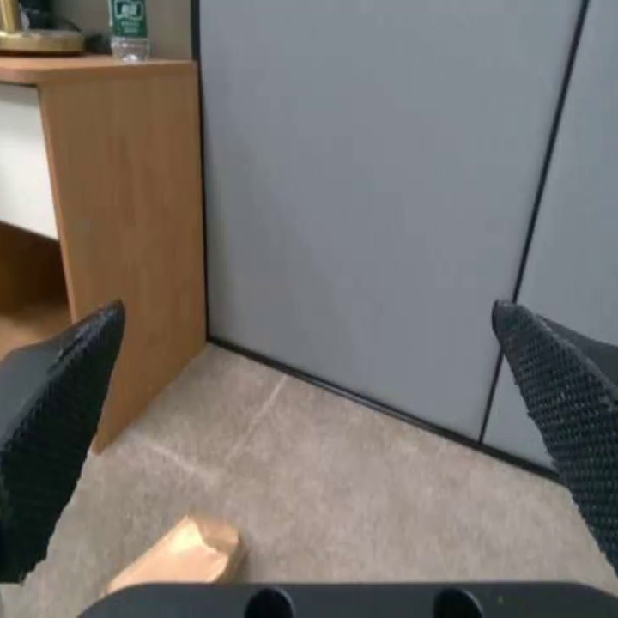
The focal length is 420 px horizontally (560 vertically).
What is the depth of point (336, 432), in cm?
74.2
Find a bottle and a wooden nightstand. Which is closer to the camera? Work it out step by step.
Bottle: at (123, 41), depth ~ 64.9 cm
Wooden nightstand: at (54, 168), depth ~ 52.4 cm
Depths: 52.4 < 64.9
Closer: wooden nightstand
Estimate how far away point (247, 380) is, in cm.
83.9
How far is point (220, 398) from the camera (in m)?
0.797
